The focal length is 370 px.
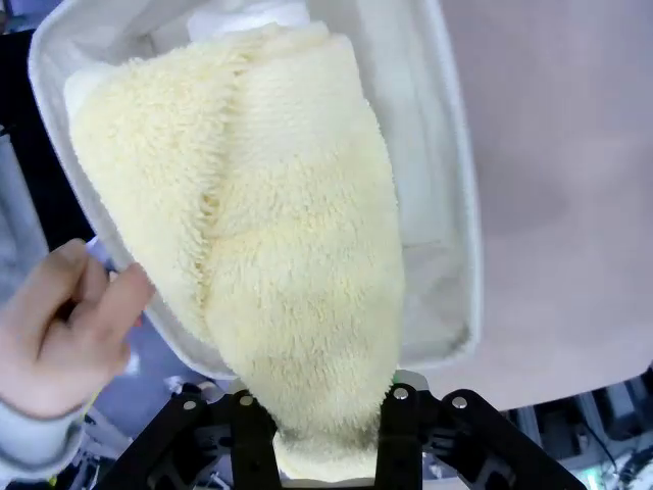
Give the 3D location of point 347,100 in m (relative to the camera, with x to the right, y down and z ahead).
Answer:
(0.006, -0.041, 0.095)

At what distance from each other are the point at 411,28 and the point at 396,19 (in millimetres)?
13

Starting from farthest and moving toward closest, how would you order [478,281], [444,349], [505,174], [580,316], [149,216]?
1. [580,316]
2. [505,174]
3. [444,349]
4. [478,281]
5. [149,216]

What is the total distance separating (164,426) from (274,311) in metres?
0.05

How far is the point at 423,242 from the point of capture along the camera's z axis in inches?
13.11

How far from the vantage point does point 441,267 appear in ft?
0.99

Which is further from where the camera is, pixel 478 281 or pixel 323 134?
pixel 478 281

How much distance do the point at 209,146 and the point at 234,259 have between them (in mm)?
30

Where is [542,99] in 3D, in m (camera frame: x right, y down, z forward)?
(0.176, -0.123, 0.247)

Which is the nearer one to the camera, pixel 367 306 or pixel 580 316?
pixel 367 306

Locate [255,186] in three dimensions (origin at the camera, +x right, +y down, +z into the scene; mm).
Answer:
(-18, -16, 92)

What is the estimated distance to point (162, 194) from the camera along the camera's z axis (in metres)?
0.09

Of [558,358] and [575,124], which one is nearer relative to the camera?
[575,124]

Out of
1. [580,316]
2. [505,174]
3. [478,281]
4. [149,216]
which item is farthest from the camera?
[580,316]

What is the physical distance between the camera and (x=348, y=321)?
0.334ft

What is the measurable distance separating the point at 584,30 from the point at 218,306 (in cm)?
32.3

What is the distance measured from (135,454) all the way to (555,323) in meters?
0.43

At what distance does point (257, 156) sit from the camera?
0.09 meters

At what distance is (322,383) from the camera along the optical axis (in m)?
0.10

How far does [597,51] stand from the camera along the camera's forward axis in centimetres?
21.2

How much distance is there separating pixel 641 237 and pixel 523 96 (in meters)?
0.21

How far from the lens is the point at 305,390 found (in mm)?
103

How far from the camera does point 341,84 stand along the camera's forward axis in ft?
0.30
